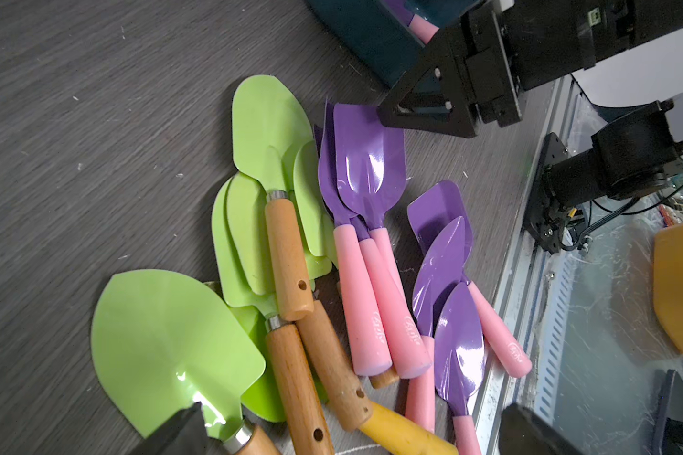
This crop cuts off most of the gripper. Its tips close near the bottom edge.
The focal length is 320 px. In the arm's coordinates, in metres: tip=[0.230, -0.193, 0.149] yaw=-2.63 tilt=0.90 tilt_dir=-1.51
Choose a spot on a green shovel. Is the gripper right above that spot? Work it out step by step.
Green shovel: at (178, 337)
Where the gripper would land: (251, 393)
Offset right in the picture ~ -0.044 m
Offset up in the picture ~ 0.029 m
Picture right, in the arm's axes = (cos(yaw), sin(yaw)) = (cos(-2.63), sin(-2.63)) = (-0.872, -0.490)
Picture up, in the arm's axes = (-sin(yaw), cos(yaw)) = (0.490, -0.872)
Move = offset right * picture right + offset up * picture up = -0.044 * (-0.872, -0.490) + 0.029 * (0.490, -0.872) = (0.053, -0.004) m
New position = tip + move = (0.230, -0.193) + (0.053, -0.004) = (0.283, -0.197) m
Length of the move = sqrt(0.053**2 + (-0.004)**2) = 0.053 m
Lined up (within 0.02 m)? 0.053 >= 0.02, so no
